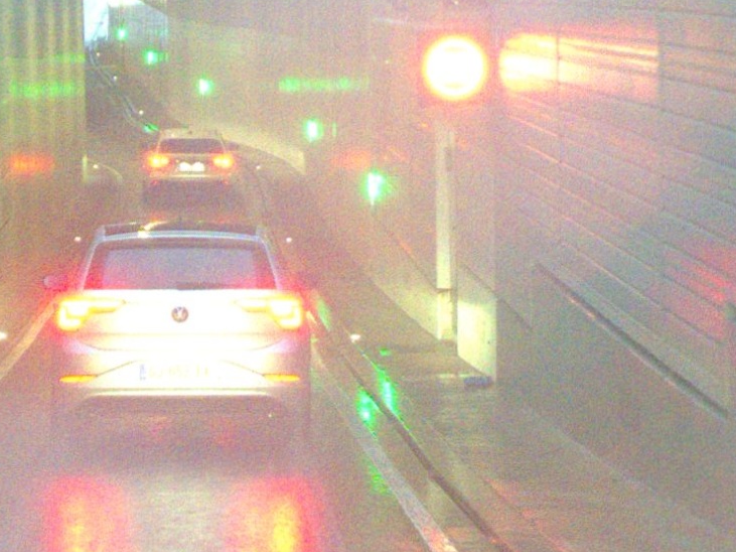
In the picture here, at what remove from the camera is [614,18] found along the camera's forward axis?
2088cm

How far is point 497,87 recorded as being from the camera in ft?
90.5

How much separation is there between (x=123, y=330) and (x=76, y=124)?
1.30 metres

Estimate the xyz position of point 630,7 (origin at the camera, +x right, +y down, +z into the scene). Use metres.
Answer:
(1.53, -1.55, 20.19)

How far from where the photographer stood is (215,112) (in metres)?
21.2

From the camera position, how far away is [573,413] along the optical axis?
2406 cm

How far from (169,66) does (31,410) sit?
2.26 meters

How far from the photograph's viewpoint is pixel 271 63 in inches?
836

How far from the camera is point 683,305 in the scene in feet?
59.7

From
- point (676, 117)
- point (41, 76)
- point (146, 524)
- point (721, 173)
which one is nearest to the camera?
point (721, 173)

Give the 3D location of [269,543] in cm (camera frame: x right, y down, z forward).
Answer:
(-61, 164, 2131)

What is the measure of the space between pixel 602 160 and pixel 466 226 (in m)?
12.3

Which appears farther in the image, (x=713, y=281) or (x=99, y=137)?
(x=99, y=137)

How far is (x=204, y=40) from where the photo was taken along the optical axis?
69.3 ft

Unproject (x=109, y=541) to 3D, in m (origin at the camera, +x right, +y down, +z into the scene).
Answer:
(-1.60, 1.63, 21.25)

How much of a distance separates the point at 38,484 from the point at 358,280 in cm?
232

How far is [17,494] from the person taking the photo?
21.1 meters

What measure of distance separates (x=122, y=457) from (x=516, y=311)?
7.94 meters

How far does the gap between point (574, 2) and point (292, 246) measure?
11.3 feet

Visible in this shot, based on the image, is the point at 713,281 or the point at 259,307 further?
the point at 259,307

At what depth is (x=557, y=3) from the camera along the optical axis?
81.0 feet

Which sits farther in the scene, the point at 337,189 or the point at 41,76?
the point at 41,76

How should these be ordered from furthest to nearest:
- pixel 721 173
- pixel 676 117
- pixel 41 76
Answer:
pixel 41 76 > pixel 676 117 > pixel 721 173
